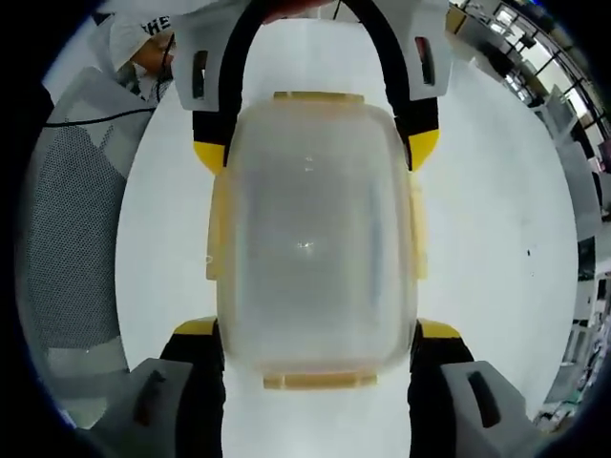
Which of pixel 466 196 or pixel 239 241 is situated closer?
pixel 239 241

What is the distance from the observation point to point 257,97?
194 mm

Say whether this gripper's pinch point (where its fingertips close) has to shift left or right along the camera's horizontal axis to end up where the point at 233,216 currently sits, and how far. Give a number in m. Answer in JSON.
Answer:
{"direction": "left", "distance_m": 0.060}

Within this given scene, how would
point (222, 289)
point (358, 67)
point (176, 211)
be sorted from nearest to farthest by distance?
point (222, 289)
point (176, 211)
point (358, 67)

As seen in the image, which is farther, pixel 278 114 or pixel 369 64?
pixel 369 64

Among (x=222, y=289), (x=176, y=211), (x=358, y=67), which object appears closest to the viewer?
(x=222, y=289)

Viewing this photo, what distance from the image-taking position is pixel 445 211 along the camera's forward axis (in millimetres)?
181

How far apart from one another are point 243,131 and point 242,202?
5.2 cm

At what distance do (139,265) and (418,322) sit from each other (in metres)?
0.254

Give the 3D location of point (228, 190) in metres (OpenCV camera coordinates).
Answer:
(-0.053, -0.027, 0.118)

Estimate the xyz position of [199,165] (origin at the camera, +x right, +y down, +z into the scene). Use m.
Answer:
(-0.118, -0.069, 0.178)

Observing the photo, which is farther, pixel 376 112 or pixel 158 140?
pixel 158 140

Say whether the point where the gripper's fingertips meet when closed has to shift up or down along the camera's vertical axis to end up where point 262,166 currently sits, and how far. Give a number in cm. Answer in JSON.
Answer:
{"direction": "up", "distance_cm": 9.7}

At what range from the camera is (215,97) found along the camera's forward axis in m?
0.071

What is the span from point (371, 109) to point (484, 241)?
0.652ft

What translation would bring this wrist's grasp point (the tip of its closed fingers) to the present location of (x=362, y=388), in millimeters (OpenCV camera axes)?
(36, 95, 20)

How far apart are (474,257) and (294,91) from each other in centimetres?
28.6

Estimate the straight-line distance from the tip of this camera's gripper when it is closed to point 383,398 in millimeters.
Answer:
130

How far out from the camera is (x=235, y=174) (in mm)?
119

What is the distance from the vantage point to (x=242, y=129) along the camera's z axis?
0.402 ft

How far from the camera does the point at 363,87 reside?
0.672 feet

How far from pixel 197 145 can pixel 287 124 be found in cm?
6.2

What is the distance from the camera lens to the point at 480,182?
19.2cm

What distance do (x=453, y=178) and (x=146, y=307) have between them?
373 mm

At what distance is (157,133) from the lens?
18.6cm

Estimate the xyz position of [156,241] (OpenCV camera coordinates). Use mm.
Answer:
(-162, 10, 163)

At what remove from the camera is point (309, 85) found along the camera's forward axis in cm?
20.0
